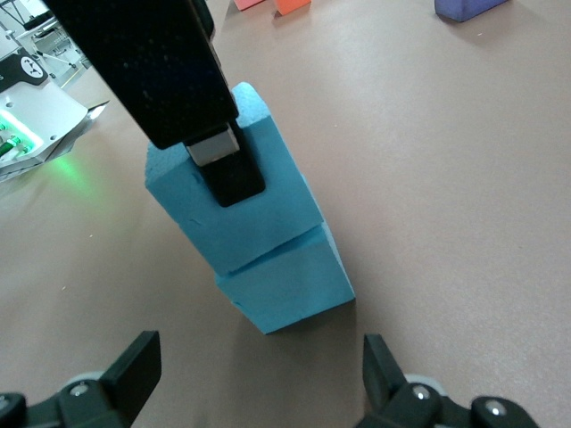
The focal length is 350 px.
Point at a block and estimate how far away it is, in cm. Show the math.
Location: (296, 281)
Opposite edges: (240, 309), (340, 259)
Span in pixels = sqrt((340 - 240)^2 + (309 - 259)^2) = 112 px
Physical span ≈ 6.4 cm
Distance from the camera = focal length * physical span / span in pixels = 350 * 6.4 / 112 = 20.0 cm
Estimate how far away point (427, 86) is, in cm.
33.0
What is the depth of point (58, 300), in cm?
32.2
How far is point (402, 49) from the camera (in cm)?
40.1
